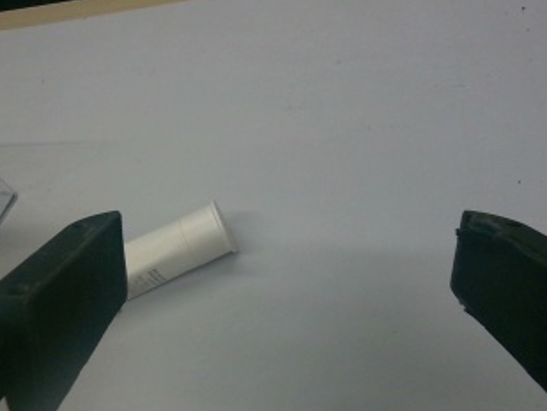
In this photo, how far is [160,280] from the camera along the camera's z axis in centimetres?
17.6

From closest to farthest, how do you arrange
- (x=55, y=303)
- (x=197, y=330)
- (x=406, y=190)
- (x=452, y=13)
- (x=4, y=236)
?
(x=55, y=303)
(x=197, y=330)
(x=406, y=190)
(x=4, y=236)
(x=452, y=13)

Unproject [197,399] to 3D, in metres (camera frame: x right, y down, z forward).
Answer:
(-0.030, 0.077, 0.151)

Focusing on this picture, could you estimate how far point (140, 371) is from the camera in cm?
16.2

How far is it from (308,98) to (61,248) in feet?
0.663

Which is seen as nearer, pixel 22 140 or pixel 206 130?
pixel 206 130

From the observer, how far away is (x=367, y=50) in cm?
26.5

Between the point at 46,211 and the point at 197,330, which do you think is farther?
the point at 46,211

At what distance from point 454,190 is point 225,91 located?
0.160 metres

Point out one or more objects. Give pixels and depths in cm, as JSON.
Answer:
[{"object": "tube", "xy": [181, 250], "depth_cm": 17.1}]

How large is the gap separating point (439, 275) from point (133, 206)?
16.2 centimetres

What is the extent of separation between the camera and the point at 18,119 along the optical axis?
29.6 centimetres

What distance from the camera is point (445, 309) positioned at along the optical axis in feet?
0.515

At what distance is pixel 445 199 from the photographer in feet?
0.613

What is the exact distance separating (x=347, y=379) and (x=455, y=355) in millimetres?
41

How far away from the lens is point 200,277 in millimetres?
184

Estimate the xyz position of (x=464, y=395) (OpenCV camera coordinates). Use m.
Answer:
(0.067, 0.067, 0.138)

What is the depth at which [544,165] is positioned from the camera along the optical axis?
0.189 meters
